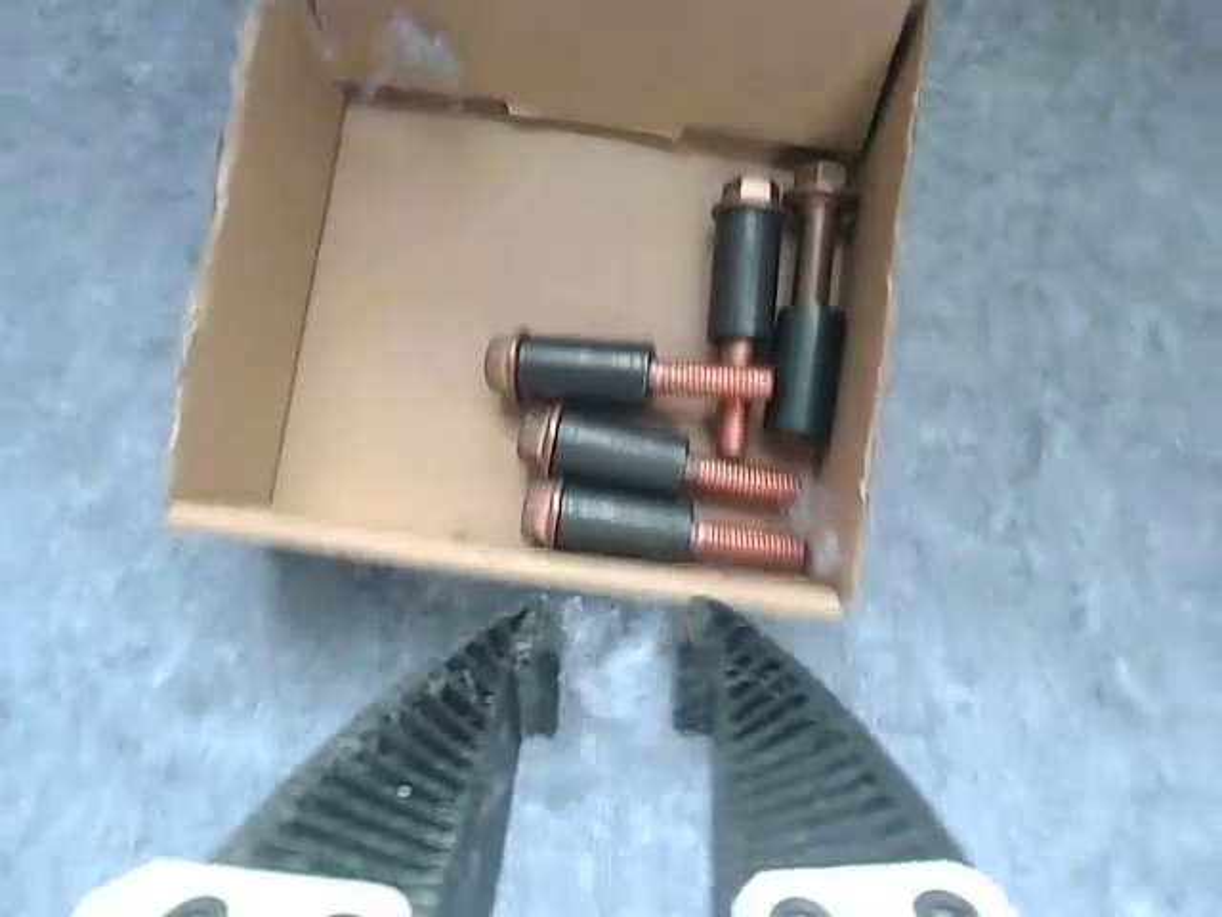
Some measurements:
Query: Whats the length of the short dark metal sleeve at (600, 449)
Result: roughly 3.3 cm
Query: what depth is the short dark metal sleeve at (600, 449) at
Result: roughly 21.9 cm
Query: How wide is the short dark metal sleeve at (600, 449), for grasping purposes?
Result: roughly 1.6 cm
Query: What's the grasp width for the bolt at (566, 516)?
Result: roughly 1.5 cm
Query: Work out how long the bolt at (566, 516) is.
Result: roughly 7.4 cm
